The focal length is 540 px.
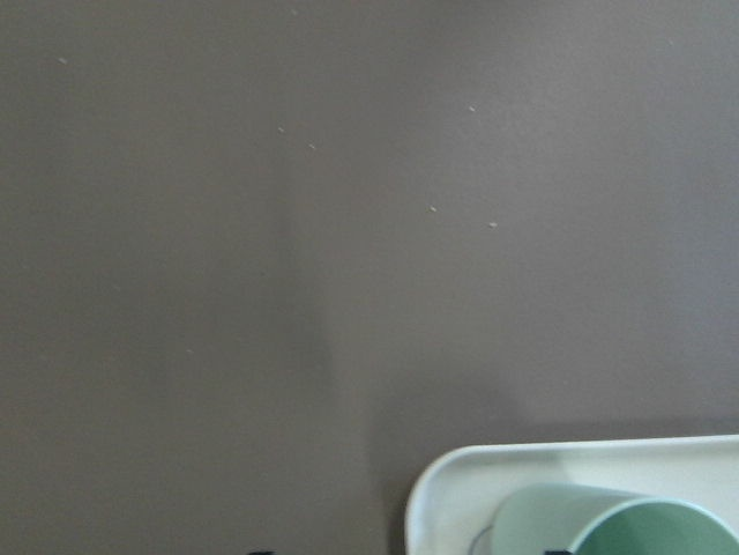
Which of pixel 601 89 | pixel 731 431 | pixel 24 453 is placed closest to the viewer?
pixel 24 453

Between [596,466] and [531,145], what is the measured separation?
0.532 ft

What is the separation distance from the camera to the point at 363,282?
25.8cm

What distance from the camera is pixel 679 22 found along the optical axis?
0.303 metres

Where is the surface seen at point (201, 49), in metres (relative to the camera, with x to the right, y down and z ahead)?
(-0.084, -0.116, 0.269)

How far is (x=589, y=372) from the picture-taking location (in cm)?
26.3

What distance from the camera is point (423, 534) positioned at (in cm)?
24.0

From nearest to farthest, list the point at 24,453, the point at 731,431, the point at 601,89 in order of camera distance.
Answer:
the point at 24,453, the point at 731,431, the point at 601,89

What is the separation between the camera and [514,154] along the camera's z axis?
0.913ft

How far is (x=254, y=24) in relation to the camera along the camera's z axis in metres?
0.274

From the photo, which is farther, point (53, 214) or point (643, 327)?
point (643, 327)

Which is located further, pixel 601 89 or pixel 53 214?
pixel 601 89

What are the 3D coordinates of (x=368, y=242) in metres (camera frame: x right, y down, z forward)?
(-0.001, -0.019, 0.262)

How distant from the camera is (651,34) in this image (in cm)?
30.0

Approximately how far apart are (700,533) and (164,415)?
22.2 cm

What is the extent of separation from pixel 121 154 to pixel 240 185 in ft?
0.190

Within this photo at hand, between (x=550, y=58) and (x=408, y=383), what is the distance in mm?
190

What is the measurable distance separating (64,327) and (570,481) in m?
0.242

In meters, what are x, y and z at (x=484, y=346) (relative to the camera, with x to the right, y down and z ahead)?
(0.055, 0.032, 0.260)

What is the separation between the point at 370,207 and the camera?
265mm

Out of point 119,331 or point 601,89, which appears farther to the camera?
point 601,89

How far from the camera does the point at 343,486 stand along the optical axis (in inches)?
9.53

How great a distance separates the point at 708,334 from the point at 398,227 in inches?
6.60
